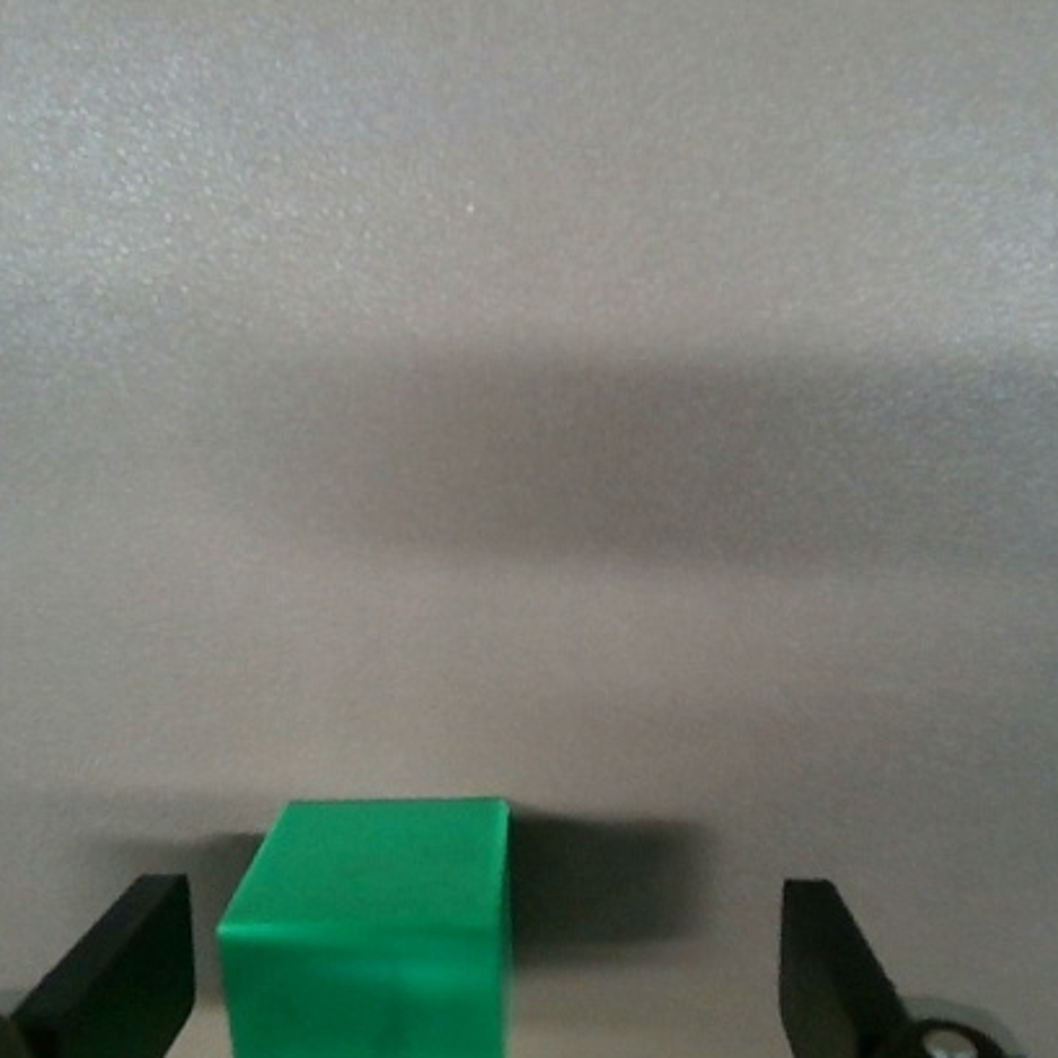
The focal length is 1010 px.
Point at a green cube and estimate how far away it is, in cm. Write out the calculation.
Location: (368, 917)
Edges: (226, 977), (505, 977)
Span in the image = 505 − 226 = 279 px
Real span ≈ 3.5 cm
Distance from the camera = focal length × real span ÷ span in the image = 1010 × 3.5 ÷ 279 = 12.7 cm
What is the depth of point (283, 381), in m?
0.142
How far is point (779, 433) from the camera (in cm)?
14.5
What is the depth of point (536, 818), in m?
0.157
